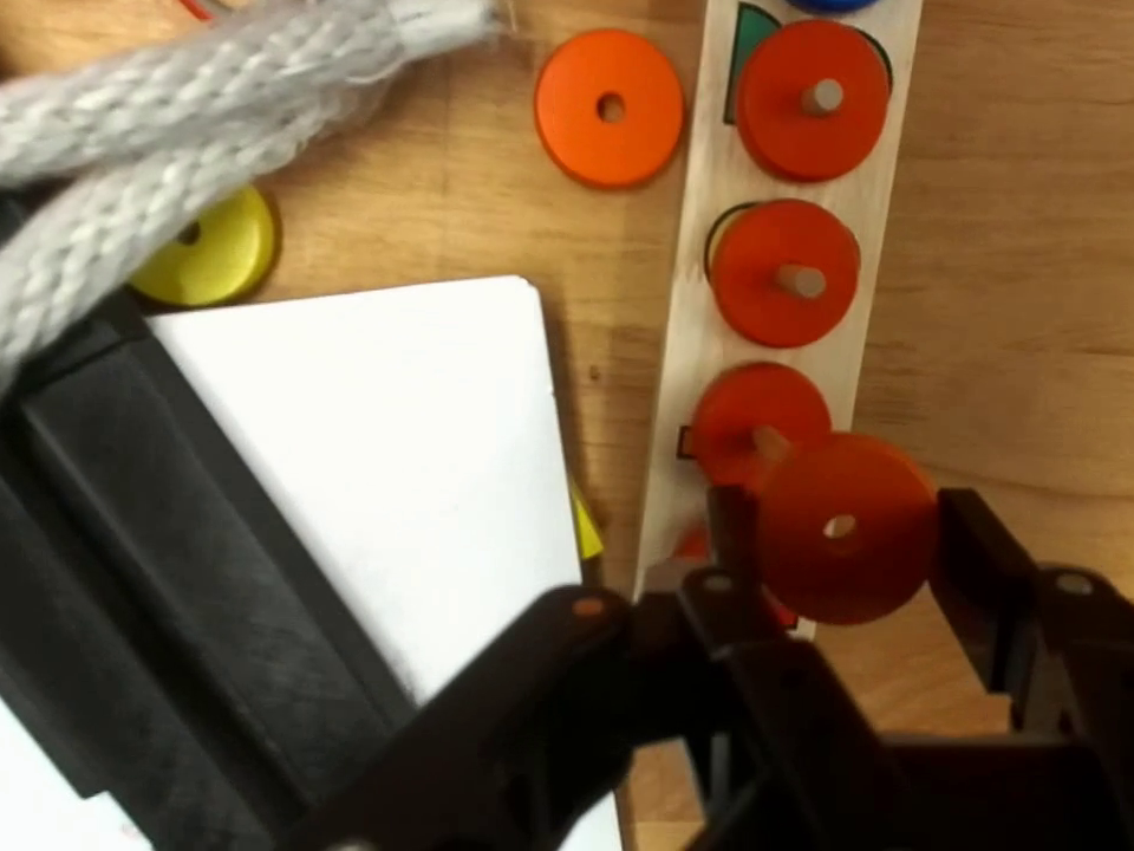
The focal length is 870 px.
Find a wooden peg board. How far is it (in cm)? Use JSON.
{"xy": [729, 184], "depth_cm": 21.7}
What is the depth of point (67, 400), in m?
0.181
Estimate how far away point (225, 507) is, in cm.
19.0
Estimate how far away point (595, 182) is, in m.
0.215
